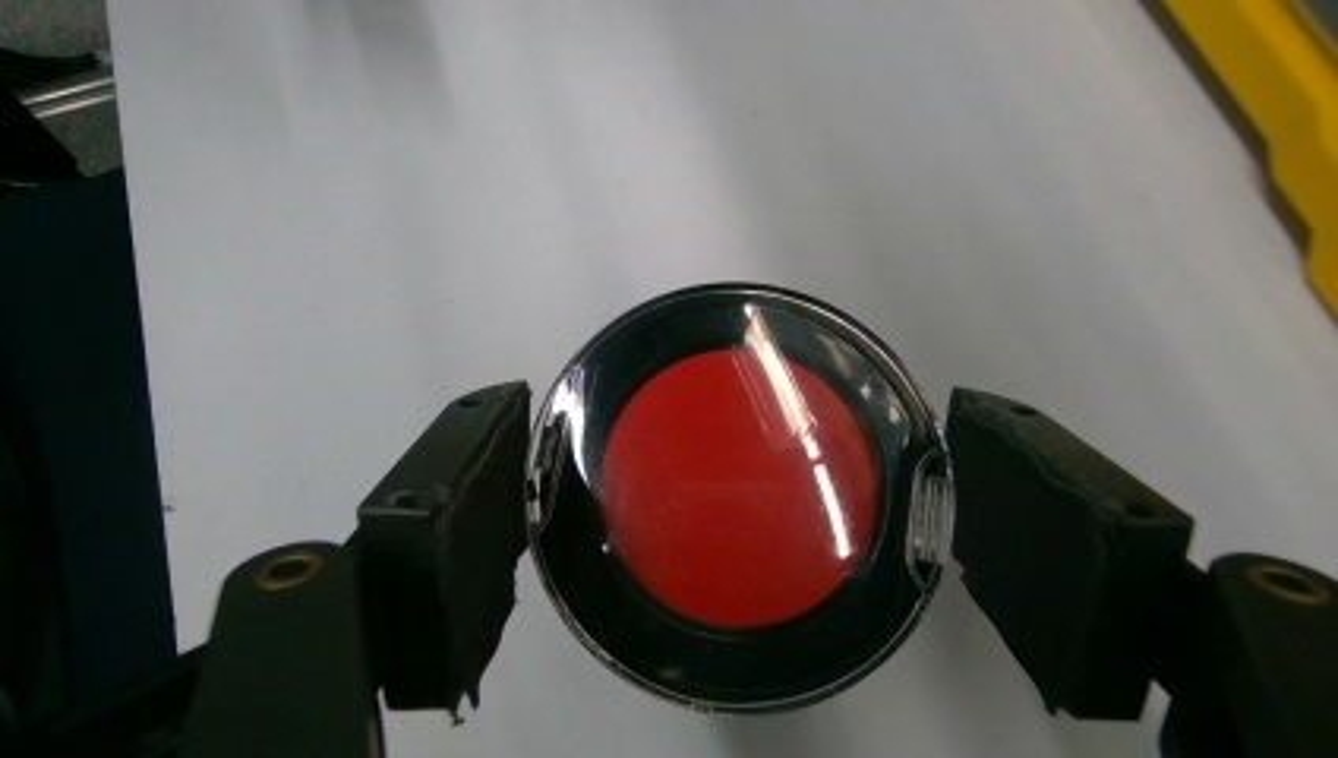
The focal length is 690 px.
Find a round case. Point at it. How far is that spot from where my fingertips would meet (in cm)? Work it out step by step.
Where the fingertips would meet: at (721, 431), depth ≈ 11.2 cm
Round case: at (743, 494), depth ≈ 8.3 cm
Forward = object depth - fingertip depth = 8.3 - 11.2 = -2.9 cm
Right of the fingertips ≈ 0.0 cm
Down from the fingertips ≈ 0.5 cm
Distance = √(forward² + right² + down²) = √((-2.9)² + 0.0² + 0.5²) = 2.9 cm
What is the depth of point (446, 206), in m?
0.183
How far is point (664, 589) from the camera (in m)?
0.080
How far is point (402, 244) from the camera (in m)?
0.180
